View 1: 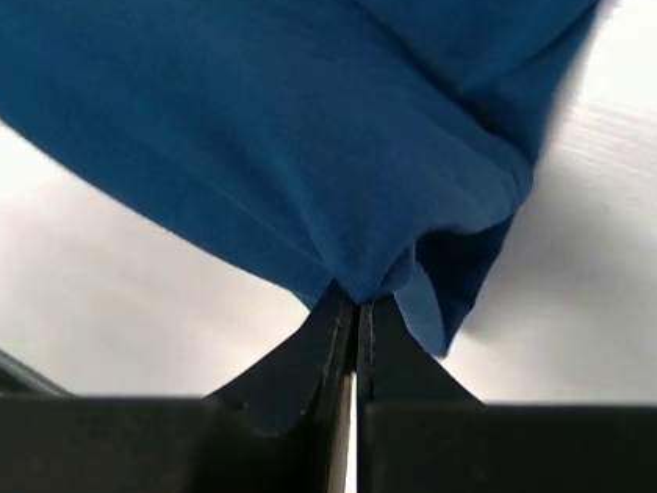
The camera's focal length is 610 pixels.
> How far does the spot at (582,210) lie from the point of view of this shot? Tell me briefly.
Maybe 0.261 m.
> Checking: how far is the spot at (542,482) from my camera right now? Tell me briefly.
About 0.031 m.
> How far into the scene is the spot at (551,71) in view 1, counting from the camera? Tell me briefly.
Estimated at 0.245 m.
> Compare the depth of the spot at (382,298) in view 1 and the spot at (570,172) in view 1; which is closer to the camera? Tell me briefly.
The spot at (382,298) in view 1 sits closer.
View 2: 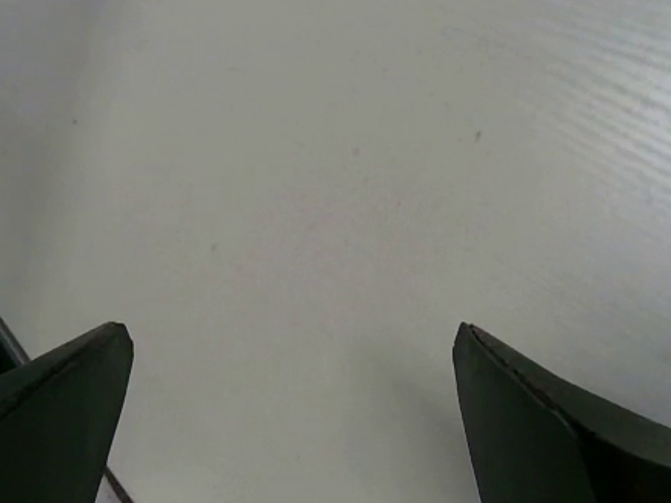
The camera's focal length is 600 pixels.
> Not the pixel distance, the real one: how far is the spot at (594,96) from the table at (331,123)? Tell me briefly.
Around 0.140 m, point to point.
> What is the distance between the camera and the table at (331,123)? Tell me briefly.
0.345 m, roughly.
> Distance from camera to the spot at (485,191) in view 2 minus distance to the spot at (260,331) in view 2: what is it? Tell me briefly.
Roughly -0.078 m.
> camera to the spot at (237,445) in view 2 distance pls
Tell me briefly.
Around 0.375 m.
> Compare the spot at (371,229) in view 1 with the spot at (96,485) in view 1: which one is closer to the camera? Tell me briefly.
The nearer one is the spot at (96,485) in view 1.
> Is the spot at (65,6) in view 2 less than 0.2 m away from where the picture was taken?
no
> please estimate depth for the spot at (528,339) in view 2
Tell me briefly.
About 0.275 m from the camera.
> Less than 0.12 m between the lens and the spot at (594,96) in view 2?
no
